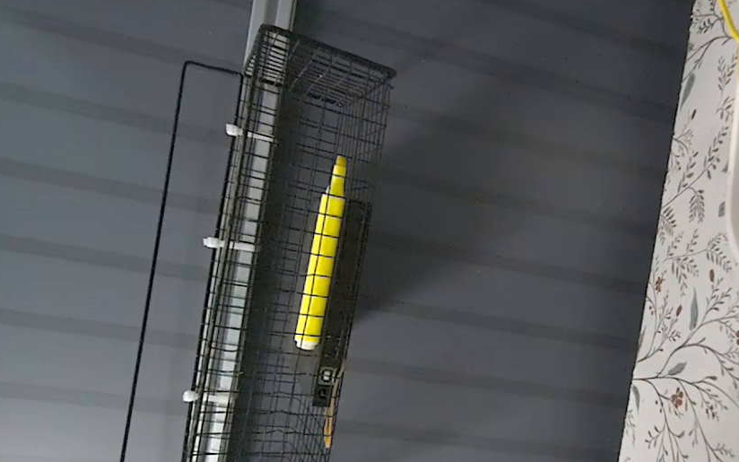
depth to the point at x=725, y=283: 394 millimeters
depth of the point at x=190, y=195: 584 millimeters
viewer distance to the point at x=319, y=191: 572 millimeters
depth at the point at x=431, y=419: 577 millimeters
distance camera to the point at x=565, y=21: 588 millimeters
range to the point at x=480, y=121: 584 millimeters
